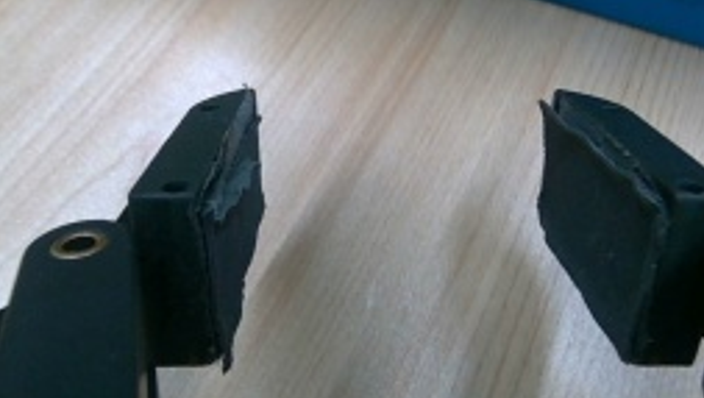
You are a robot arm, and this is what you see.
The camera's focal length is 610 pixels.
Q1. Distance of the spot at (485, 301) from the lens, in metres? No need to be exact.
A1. It's 0.11 metres away.

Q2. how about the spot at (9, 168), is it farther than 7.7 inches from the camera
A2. no

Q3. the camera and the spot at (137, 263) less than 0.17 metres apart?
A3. yes

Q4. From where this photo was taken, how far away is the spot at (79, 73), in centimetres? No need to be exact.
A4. 13 centimetres or so.

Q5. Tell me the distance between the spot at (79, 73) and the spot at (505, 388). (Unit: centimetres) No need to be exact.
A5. 11 centimetres

